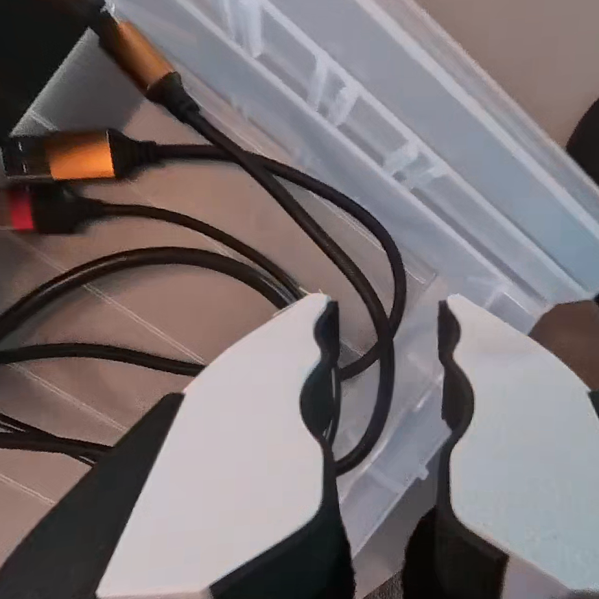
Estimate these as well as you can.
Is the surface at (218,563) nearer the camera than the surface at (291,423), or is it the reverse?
surface at (218,563)
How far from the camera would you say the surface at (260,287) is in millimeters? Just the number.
177
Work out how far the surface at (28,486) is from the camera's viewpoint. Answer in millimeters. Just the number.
192
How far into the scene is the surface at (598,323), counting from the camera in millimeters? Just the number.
190
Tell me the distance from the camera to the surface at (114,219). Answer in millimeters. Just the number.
182
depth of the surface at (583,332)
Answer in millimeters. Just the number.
191
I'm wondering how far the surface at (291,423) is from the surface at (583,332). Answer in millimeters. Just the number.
154
